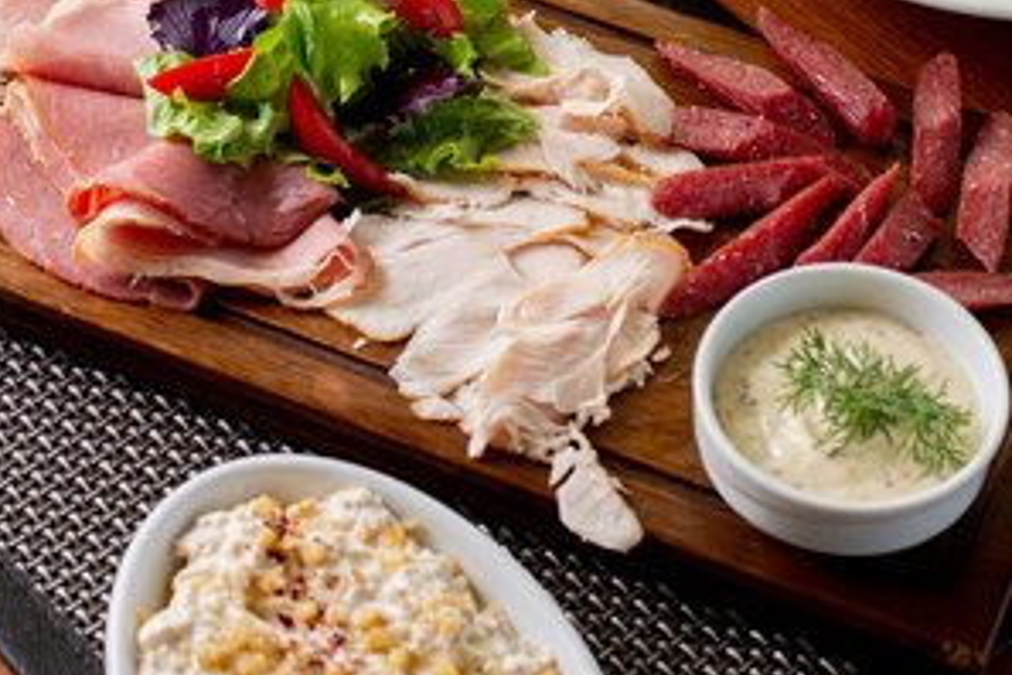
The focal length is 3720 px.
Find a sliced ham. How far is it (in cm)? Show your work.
Location: (158, 168)
Edges: (8, 103), (308, 223)
Span in pixels = √((308 - 8)² + (223 - 103)²) = 323 px
Actual span ≈ 7.7 cm
Depth = focal length × actual span / span in pixels = 3720 × 7.7 / 323 = 88.7 cm
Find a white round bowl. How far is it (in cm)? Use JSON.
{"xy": [529, 622], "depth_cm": 79.5}
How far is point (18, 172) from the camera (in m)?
0.911
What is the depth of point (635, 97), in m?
0.918
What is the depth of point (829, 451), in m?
0.827
